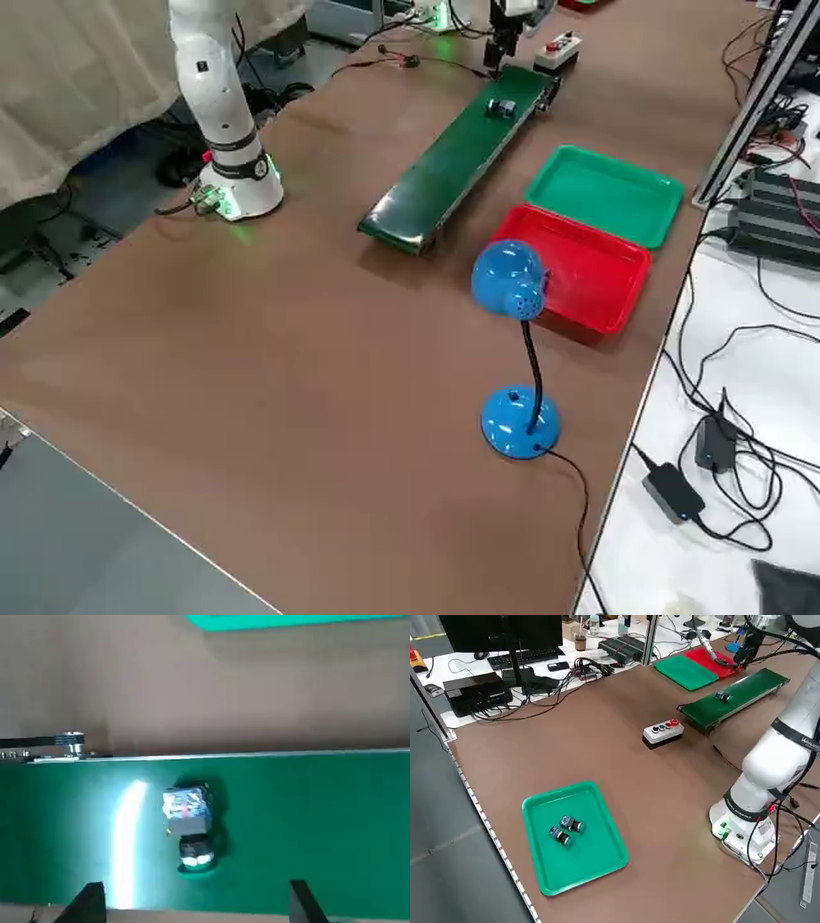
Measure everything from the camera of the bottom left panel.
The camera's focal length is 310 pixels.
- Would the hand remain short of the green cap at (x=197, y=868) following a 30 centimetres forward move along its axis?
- no
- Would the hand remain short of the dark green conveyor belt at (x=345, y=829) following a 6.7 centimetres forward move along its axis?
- yes
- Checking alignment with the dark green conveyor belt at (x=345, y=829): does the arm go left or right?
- right
